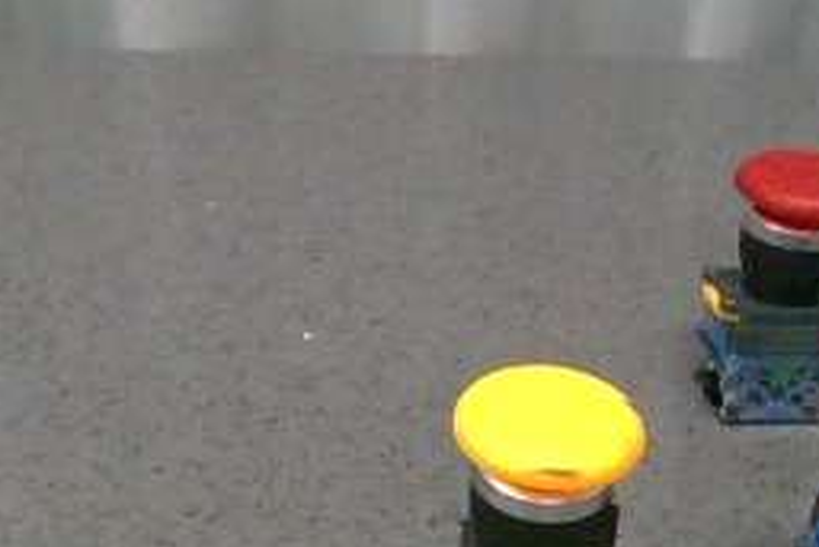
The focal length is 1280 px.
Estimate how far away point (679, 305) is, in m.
0.45
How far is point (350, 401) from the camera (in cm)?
39.2
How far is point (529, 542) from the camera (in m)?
0.26
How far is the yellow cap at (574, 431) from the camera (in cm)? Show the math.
Physical size ≈ 3.7 cm
Opposite edges: (455, 431), (644, 431)
Size in pixels = 644 - 455 = 189 px
Distance = focal length · physical size / size in pixels = 1280 · 3.7 / 189 = 25.1 cm
